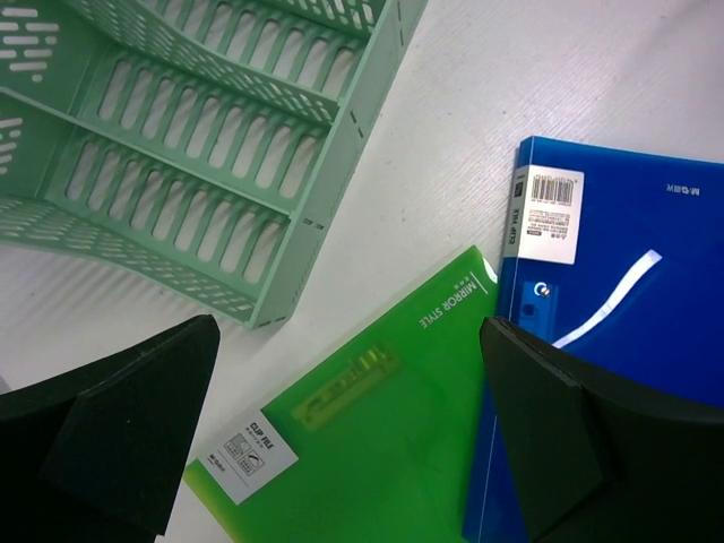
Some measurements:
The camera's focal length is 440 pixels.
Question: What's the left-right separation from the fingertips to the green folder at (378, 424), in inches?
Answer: right: 0.7 inches

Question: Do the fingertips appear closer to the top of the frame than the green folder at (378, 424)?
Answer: yes

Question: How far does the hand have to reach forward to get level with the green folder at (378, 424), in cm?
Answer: 5.2 centimeters

